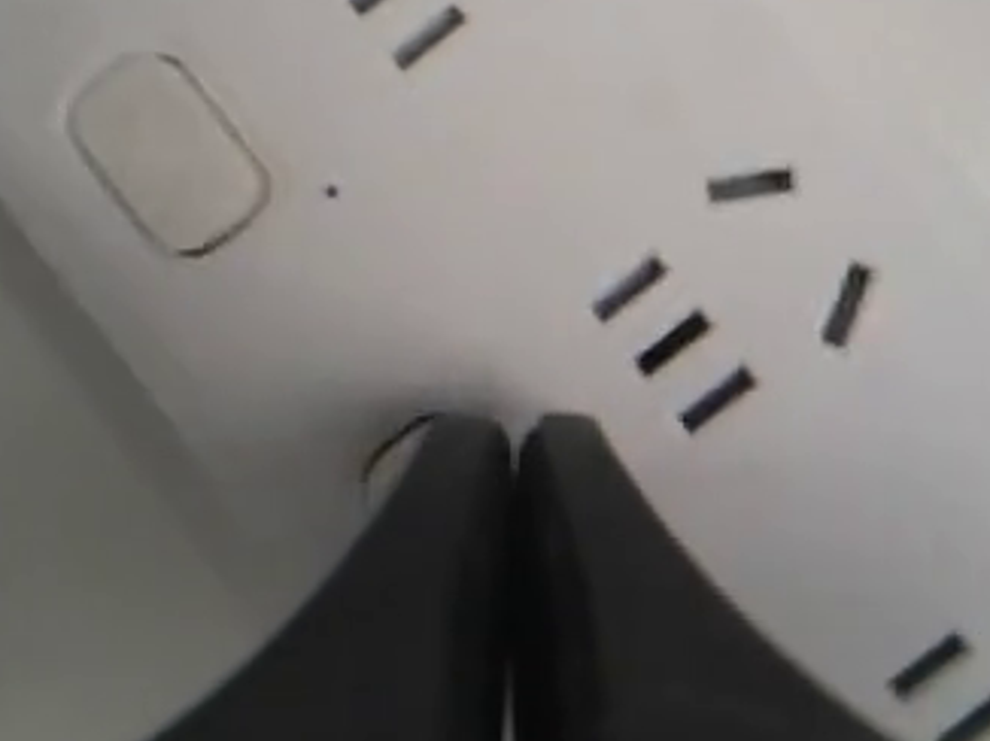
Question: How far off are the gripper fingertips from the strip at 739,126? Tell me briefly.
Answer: The straight-line distance between the gripper tips and the strip at 739,126 is 4.5cm.

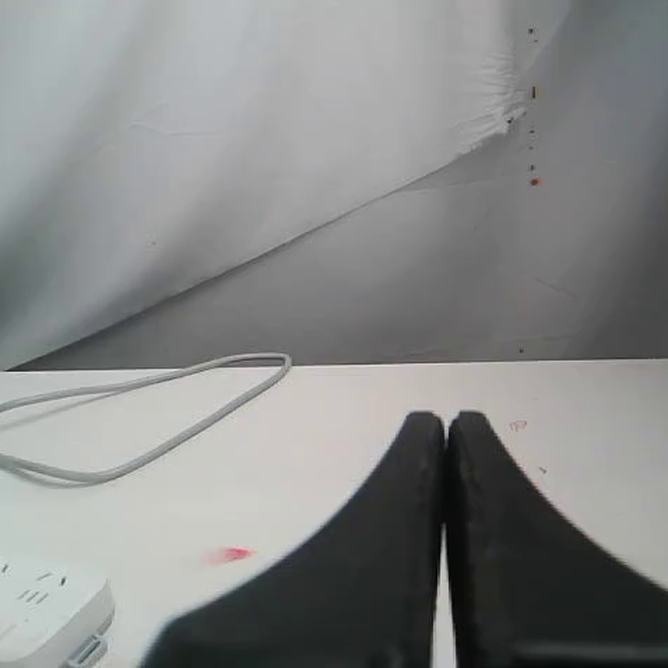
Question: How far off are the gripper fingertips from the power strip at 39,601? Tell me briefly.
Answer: The straight-line distance between the gripper tips and the power strip at 39,601 is 35.7cm.

